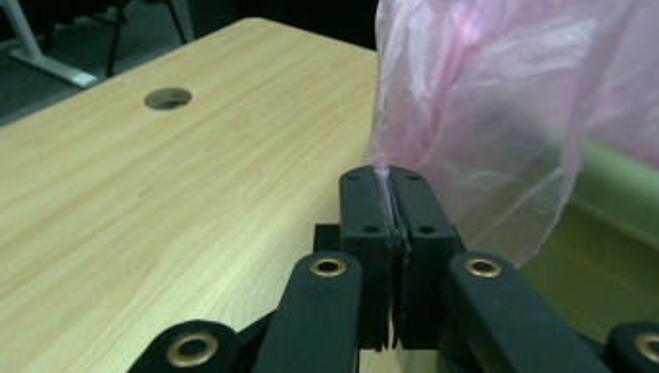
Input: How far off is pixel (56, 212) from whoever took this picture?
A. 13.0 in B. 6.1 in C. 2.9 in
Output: A.
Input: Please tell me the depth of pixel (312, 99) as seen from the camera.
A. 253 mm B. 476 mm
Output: B.
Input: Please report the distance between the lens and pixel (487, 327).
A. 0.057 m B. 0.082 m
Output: A.
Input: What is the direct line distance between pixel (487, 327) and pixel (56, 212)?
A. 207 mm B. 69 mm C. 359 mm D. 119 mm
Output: C.
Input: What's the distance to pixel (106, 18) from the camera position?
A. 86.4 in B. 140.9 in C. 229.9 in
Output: A.
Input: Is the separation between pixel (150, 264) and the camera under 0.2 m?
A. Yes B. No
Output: B.
